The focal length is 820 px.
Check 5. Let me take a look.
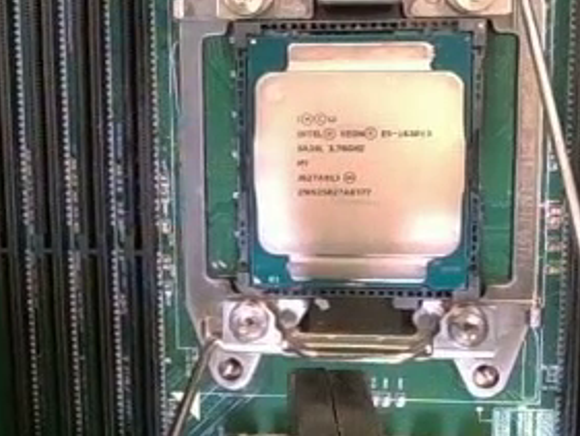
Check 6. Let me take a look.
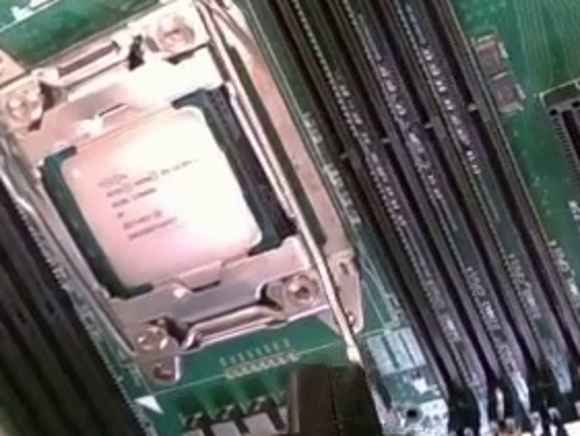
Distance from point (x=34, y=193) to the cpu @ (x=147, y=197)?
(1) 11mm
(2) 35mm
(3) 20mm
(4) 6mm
(2) 35mm
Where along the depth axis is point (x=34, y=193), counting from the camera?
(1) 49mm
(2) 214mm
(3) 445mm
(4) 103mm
(2) 214mm
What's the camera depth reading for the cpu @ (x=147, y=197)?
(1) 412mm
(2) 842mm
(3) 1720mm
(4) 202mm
(4) 202mm
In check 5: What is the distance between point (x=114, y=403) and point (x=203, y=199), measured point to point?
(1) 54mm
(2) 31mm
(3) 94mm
(1) 54mm
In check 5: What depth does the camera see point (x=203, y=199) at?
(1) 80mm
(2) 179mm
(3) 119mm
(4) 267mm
(2) 179mm
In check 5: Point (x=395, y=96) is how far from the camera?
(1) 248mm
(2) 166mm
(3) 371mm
(2) 166mm
